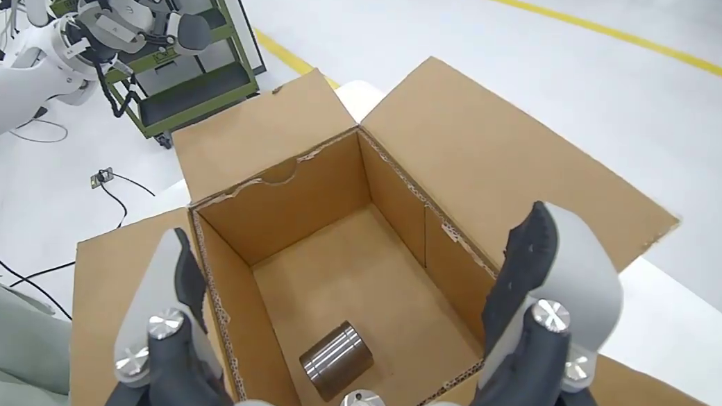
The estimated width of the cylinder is 71 mm.
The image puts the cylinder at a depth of 360 mm.
